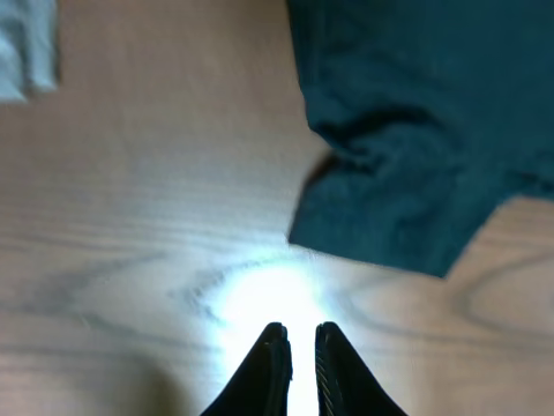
Estimate the real-world distance between the point at [464, 348] and the point at [44, 95]. Answer in a sentence.
It comes to 35.4 centimeters.
Depth to the point at [543, 379], please. Answer in a sentence.
The camera is 31.2 centimeters from the point at [543, 379].
how far away is the point at [159, 69] from the camera in this shot
Tell me briefly.
Roughly 23.7 centimeters.
Of the two, the point at [44, 95] and the point at [464, 348], which one is farther back? Answer in a sentence.
The more distant is the point at [464, 348].
Tell me how far into the scene the point at [338, 398] sits, measured from the camera. Answer in a sentence.
That's 6.4 centimeters.
Quick one: depth of the point at [539, 299]? Answer in a sentence.
Its depth is about 29.3 centimeters.
Compute the depth of the point at [350, 183] in camera coordinates. Tell me briefly.
25.8 centimeters.
Estimate, in the real 3D scene, the distance from the point at [338, 398] to the point at [159, 69]. Tell me briefly.
Roughly 22.5 centimeters.
